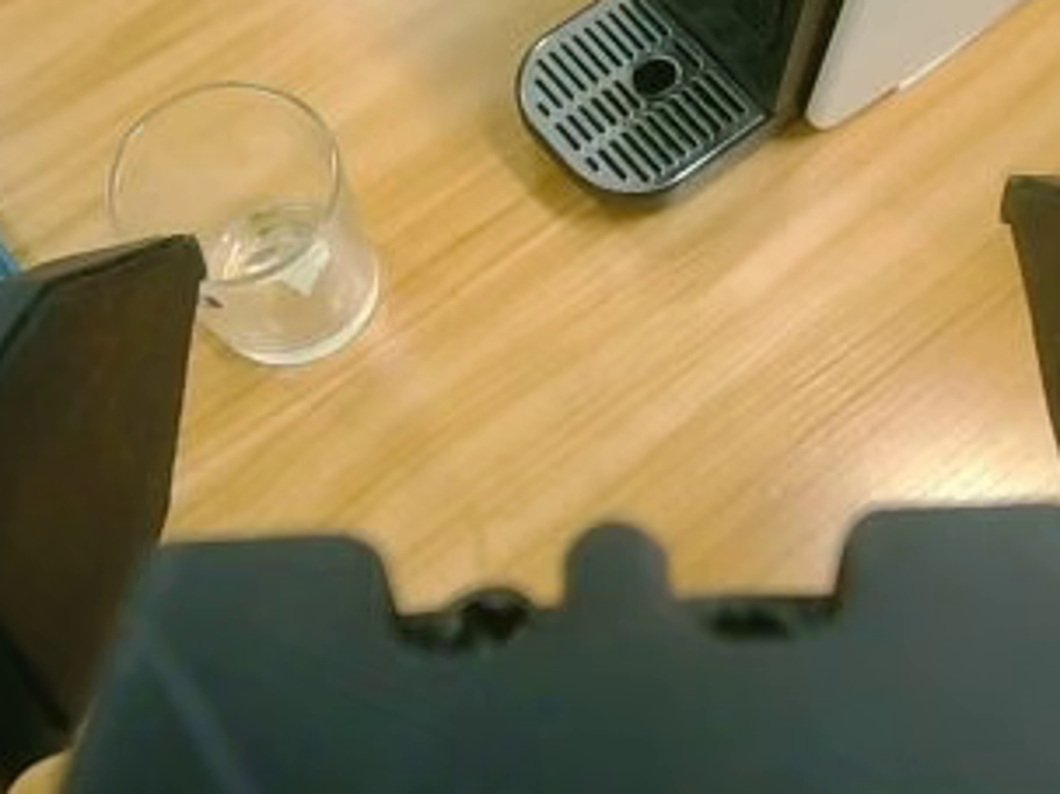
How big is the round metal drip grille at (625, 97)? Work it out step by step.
Actual size ≈ 8.2 cm
Opposite edges: (561, 29), (698, 174)
Apparent size = √((698 − 561)² + (174 − 29)²) = 199 px
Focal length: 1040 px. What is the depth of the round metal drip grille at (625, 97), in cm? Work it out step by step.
Depth = focal length × actual size ÷ apparent size = 1040 × 8.2 ÷ 199 = 42.9 cm
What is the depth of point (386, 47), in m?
0.439
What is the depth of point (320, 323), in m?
0.367
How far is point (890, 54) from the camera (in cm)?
39.4
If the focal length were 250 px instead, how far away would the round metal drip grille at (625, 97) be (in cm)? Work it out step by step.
Depth = focal length × actual size ÷ apparent size = 250 × 8.2 ÷ 199 = 10.3 cm
